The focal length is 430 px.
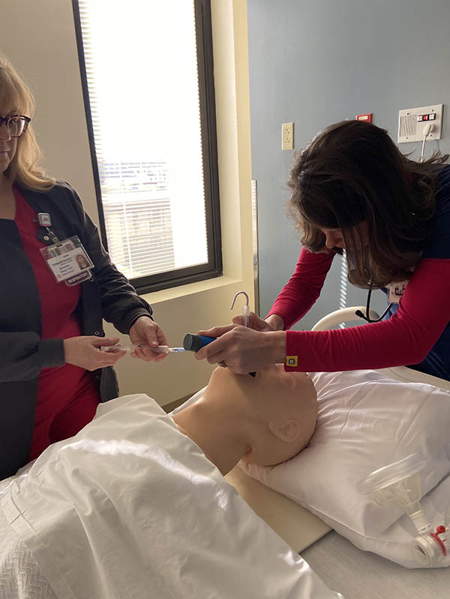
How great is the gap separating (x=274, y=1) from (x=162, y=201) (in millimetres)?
1311

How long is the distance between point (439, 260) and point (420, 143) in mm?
1200

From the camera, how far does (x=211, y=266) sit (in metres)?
2.99

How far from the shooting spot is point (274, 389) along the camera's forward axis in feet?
4.22

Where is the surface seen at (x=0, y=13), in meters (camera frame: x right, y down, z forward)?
(-0.92, -1.17, 1.78)

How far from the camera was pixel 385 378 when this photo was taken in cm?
153

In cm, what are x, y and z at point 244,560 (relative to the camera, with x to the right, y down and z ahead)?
(4, 53, 88)

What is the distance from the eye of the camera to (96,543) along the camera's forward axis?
0.81 m

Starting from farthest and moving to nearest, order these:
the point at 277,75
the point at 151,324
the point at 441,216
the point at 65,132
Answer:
the point at 277,75 → the point at 65,132 → the point at 151,324 → the point at 441,216

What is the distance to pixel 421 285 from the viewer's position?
109 cm

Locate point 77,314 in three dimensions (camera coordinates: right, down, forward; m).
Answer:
(-0.46, 0.05, 1.37)

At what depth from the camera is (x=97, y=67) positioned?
89.9 inches

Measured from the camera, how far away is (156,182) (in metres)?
2.67

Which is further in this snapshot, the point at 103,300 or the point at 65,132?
the point at 65,132

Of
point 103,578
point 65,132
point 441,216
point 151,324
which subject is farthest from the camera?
point 65,132

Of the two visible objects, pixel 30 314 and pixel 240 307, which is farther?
pixel 240 307

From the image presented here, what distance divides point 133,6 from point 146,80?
1.19 feet

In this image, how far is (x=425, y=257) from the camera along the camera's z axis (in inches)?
43.9

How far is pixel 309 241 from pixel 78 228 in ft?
2.39

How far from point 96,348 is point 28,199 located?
19.3 inches

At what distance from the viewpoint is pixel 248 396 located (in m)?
1.26

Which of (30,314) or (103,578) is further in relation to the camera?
(30,314)

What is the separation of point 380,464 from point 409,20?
1899 mm
